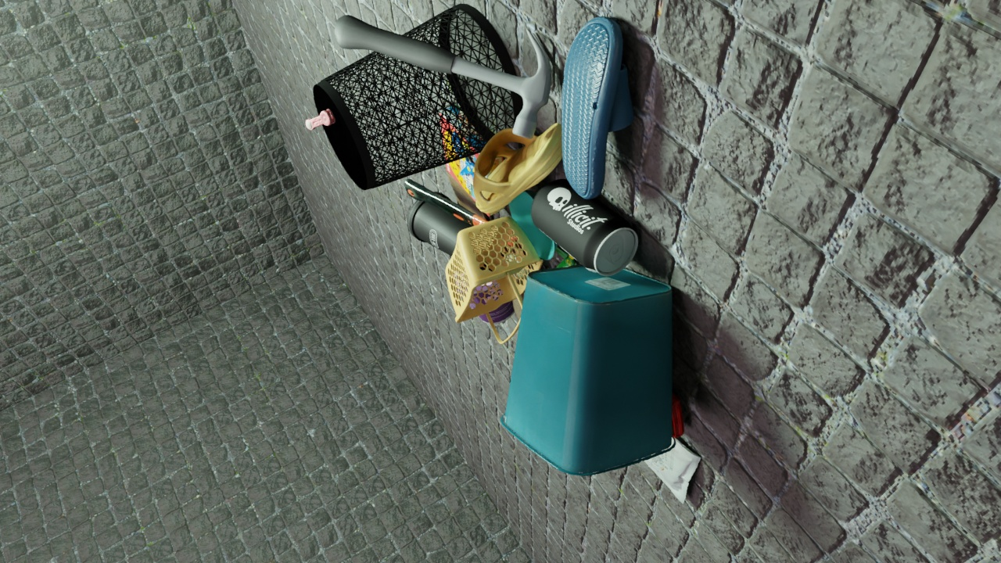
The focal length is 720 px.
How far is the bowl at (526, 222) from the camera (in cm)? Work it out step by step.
Edge pixels: (517, 196), (547, 260)
Real size ≈ 10.8 cm
Size in the image = √((547 - 517)² + (260 - 196)²) = 71 px
Distance from the camera = focal length × real size / size in the image = 720 × 10.8 / 71 = 109.5 cm
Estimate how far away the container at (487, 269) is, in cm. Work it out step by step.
Edge pixels: (489, 221), (489, 316)
Real size ≈ 15.4 cm
Size in the image = 316 - 221 = 95 px
Distance from the camera = focal length × real size / size in the image = 720 × 15.4 / 95 = 116.7 cm
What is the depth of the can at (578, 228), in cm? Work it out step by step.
Edge pixels: (540, 188), (627, 265)
Real size ≈ 15.6 cm
Size in the image = √((627 - 540)² + (265 - 188)²) = 116 px
Distance from the camera = focal length × real size / size in the image = 720 × 15.6 / 116 = 96.8 cm
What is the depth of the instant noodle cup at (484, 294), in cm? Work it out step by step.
Edge pixels: (449, 293), (514, 293)
Real size ≈ 12.9 cm
Size in the image = 514 - 449 = 65 px
Distance from the camera = focal length × real size / size in the image = 720 × 12.9 / 65 = 142.9 cm
